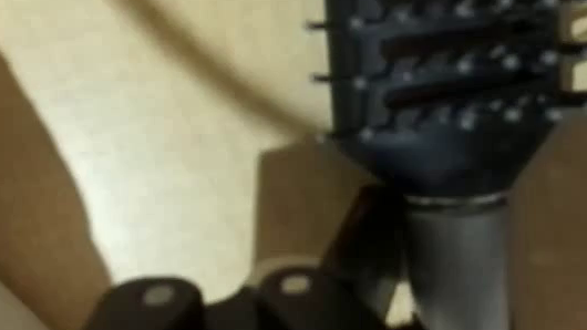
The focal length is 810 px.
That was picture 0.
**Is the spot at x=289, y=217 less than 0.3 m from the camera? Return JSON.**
{"answer": true}

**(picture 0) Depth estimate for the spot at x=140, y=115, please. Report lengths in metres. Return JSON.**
{"answer_m": 0.159}

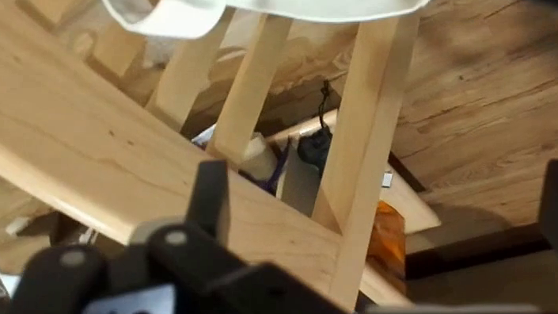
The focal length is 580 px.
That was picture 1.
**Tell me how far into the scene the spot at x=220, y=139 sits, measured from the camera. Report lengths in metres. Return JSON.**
{"answer_m": 0.375}

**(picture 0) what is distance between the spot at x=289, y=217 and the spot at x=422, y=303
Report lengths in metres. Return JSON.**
{"answer_m": 0.031}

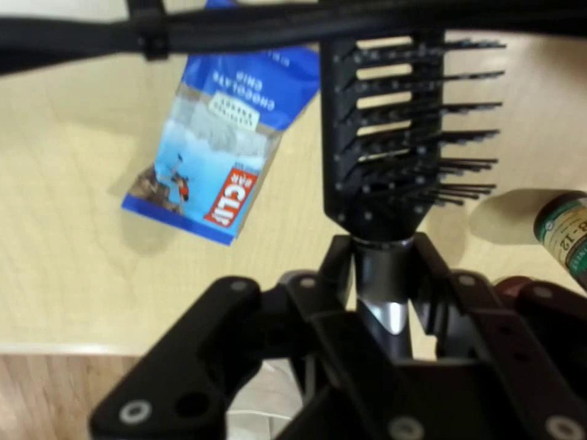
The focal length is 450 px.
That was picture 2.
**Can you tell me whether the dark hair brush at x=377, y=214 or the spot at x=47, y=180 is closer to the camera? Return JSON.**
{"answer": "dark hair brush at x=377, y=214"}

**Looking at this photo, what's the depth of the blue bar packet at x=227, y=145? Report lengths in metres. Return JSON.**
{"answer_m": 0.269}

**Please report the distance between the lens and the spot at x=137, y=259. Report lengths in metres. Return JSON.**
{"answer_m": 0.331}

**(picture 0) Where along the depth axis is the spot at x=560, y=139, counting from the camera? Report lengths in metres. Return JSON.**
{"answer_m": 0.159}

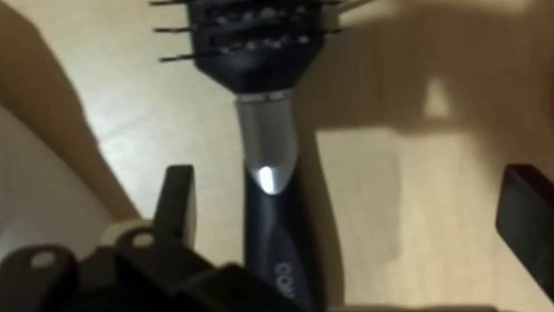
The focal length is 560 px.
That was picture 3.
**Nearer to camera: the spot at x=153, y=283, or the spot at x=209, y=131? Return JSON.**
{"answer": "spot at x=153, y=283"}

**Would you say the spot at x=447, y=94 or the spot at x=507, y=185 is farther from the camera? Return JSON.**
{"answer": "spot at x=447, y=94"}

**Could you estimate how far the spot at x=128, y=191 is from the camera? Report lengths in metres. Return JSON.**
{"answer_m": 0.212}

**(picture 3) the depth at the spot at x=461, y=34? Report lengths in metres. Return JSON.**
{"answer_m": 0.194}

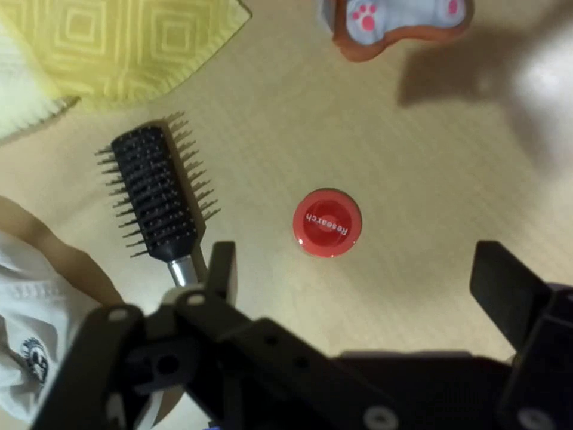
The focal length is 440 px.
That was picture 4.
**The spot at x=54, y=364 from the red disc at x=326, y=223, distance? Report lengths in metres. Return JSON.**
{"answer_m": 0.235}

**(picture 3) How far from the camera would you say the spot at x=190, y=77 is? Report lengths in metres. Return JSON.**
{"answer_m": 0.201}

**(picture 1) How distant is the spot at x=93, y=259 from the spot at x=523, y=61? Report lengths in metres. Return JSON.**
{"answer_m": 1.384}

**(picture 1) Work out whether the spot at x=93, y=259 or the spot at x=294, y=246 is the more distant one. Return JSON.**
{"answer": "spot at x=294, y=246"}

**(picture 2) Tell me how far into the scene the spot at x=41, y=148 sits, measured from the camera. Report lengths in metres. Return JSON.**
{"answer_m": 0.279}

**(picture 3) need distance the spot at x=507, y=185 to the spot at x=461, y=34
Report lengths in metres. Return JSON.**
{"answer_m": 0.059}

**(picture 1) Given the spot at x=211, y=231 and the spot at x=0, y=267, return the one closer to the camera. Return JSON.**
{"answer": "spot at x=211, y=231"}

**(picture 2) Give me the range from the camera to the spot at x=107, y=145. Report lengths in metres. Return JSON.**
{"answer_m": 0.279}

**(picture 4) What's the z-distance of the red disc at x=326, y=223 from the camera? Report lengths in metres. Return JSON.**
{"answer_m": 0.358}

